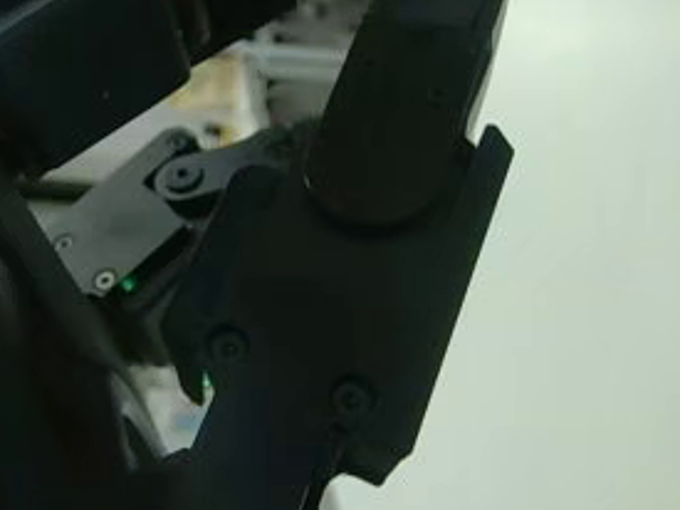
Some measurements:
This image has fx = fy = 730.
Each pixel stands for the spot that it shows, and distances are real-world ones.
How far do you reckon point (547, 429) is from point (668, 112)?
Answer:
16.7 centimeters.
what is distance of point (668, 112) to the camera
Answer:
34.4 centimeters.
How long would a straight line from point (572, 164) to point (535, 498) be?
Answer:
17.5 centimeters.
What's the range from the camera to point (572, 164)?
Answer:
41.1 centimeters.
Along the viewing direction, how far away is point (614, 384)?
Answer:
36.4 centimeters.
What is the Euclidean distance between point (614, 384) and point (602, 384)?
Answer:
1.1 centimeters.
